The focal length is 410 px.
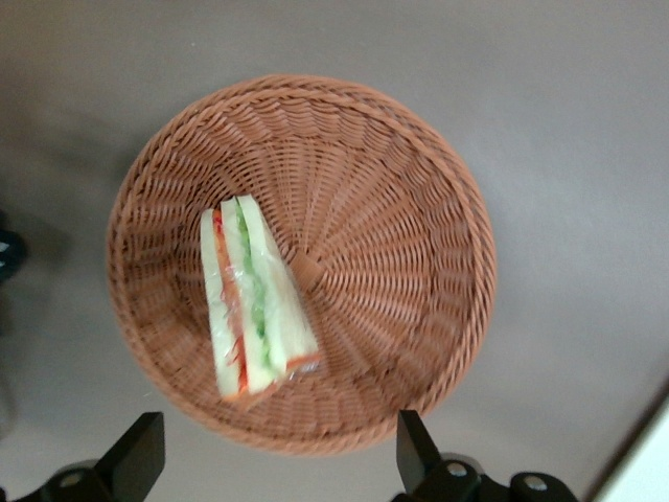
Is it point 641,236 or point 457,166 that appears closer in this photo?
point 457,166

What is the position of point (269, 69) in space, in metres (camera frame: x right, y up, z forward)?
(-0.054, 0.149, 0.323)

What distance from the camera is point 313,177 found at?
0.32 m

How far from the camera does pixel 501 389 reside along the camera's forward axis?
0.37m

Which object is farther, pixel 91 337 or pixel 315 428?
pixel 91 337

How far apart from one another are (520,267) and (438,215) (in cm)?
9.6

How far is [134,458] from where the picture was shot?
11.8 cm

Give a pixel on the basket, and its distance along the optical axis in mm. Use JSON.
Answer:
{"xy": [418, 209], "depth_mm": 332}

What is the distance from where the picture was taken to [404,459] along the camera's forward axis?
13.3 cm

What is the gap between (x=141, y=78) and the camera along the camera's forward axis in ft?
1.08

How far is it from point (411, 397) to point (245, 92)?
10.30 inches

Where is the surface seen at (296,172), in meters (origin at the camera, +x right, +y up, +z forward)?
(-0.033, 0.067, 0.325)

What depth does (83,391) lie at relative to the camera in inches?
15.40

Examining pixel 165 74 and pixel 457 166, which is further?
pixel 165 74

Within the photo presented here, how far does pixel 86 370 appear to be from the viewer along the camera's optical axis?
1.268 feet

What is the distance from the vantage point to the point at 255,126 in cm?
30.4

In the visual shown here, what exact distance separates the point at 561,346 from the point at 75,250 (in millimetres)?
446

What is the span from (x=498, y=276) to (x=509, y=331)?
5.3 centimetres

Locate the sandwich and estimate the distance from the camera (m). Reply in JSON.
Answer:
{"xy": [254, 298], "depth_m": 0.269}
